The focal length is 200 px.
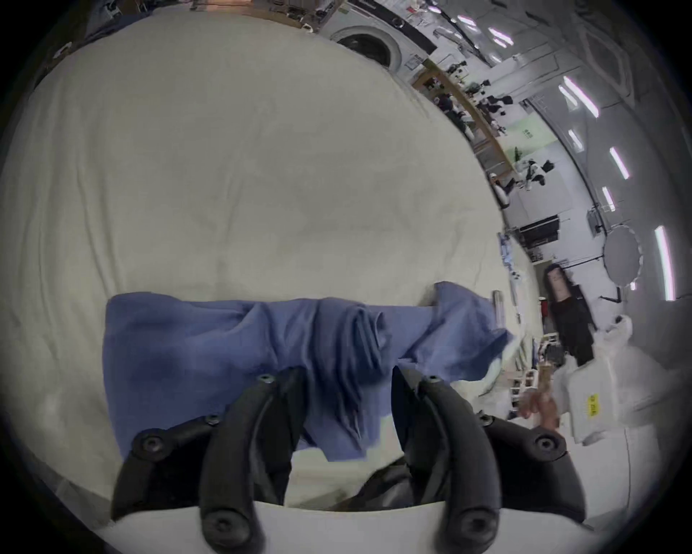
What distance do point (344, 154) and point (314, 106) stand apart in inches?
3.83

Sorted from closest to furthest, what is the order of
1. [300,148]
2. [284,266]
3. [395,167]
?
[284,266] → [300,148] → [395,167]

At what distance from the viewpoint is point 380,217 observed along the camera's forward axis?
238mm

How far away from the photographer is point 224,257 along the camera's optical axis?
0.441 feet

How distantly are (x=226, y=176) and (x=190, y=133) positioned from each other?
70 mm

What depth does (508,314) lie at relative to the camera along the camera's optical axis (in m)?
0.510

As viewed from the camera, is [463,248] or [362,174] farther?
[463,248]

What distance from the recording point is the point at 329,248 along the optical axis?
18.9 centimetres

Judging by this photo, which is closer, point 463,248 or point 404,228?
point 404,228

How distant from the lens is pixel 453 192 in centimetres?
41.4

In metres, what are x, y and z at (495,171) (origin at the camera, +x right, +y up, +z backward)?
(3.306, 2.357, -3.370)

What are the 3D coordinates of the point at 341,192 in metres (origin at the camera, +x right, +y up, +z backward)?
(-0.005, 0.093, -0.212)

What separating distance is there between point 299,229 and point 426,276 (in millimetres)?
180

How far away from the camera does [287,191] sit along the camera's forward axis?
0.175 meters

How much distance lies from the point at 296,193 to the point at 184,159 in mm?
112

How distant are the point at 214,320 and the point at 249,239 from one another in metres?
0.067

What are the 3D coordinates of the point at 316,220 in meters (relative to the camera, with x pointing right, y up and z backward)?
(-0.028, 0.054, -0.186)

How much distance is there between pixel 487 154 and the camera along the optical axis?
11.156 ft

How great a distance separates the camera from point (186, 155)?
0.403ft

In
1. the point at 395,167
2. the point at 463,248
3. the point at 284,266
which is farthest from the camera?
the point at 463,248

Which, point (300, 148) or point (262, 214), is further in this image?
point (300, 148)

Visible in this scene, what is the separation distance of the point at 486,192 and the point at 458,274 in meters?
0.640

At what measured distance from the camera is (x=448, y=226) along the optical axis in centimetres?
34.5
